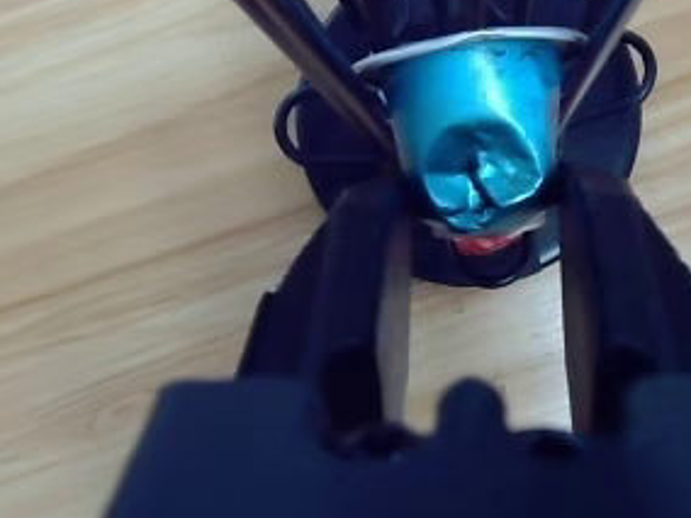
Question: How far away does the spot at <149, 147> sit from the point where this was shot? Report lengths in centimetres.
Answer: 25.0 centimetres

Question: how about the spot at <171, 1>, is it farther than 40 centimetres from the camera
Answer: no

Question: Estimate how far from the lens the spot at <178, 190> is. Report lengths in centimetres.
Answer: 24.8 centimetres

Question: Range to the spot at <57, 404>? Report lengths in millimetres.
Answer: 254 millimetres

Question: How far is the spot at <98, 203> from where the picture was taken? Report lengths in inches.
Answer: 10.0 inches

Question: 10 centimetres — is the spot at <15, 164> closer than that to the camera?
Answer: no

